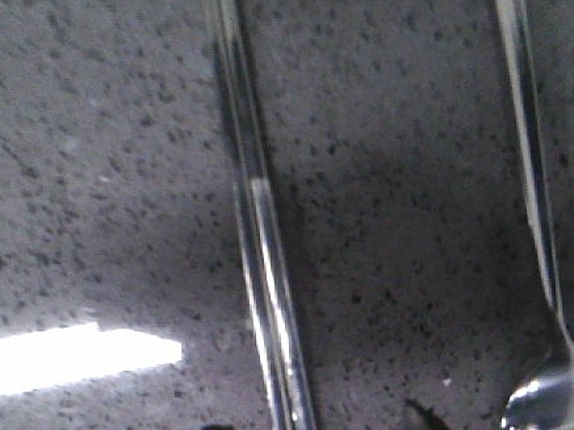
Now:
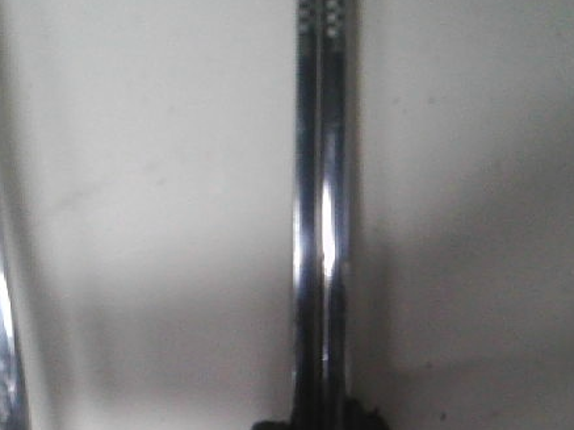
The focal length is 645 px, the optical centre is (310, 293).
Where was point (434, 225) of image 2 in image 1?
out of view
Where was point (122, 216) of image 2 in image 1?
out of view
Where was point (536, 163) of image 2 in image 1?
out of view
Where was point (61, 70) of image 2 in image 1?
out of view
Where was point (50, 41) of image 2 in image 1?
out of view
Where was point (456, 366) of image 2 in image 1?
out of view
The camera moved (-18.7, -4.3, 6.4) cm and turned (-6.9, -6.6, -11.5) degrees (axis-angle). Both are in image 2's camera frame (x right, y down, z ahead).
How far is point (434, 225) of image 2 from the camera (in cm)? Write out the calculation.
Same point in image 1: out of view, so can't triangulate
Depth ~ 11.2 cm
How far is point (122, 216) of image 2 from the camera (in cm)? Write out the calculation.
Same point in image 1: out of view, so can't triangulate
Depth ~ 11.5 cm
